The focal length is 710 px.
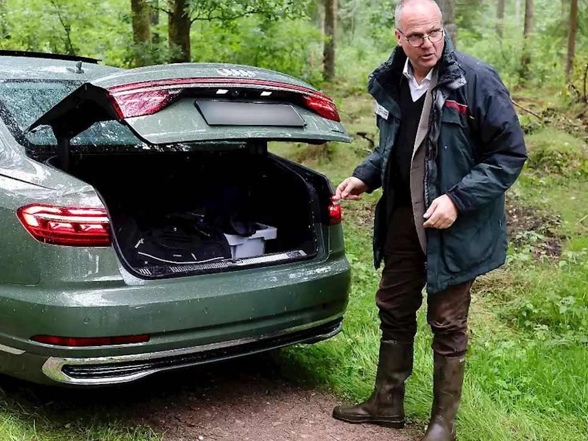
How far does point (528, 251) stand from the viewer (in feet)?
18.4

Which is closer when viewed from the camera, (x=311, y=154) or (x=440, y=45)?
(x=440, y=45)

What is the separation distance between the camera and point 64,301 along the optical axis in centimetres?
281

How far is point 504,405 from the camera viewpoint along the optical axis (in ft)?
11.1

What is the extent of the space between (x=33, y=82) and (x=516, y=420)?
3008mm

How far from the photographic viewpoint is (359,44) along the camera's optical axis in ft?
91.2

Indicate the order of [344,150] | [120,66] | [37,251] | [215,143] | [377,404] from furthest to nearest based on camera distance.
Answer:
[120,66]
[344,150]
[215,143]
[377,404]
[37,251]

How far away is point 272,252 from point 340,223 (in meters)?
0.41

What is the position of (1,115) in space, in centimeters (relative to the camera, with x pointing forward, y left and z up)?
(343, 141, 51)

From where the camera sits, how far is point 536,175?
327 inches

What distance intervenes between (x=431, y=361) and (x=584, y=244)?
262 cm

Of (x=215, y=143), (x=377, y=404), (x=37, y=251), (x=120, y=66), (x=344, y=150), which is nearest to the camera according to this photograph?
(x=37, y=251)

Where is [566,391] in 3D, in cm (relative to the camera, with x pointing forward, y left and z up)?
(339, -131, -82)

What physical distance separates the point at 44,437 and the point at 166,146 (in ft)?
5.53

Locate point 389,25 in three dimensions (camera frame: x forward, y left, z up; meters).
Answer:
(30.22, -4.09, 8.32)

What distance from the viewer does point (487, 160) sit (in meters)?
2.87

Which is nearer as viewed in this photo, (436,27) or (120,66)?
(436,27)

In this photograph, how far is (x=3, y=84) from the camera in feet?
12.2

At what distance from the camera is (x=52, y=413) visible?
334 cm

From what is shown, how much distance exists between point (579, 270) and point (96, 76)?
3.56 metres

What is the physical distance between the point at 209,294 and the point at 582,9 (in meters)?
18.3

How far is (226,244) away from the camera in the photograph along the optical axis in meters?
3.80

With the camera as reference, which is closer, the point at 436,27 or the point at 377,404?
the point at 436,27
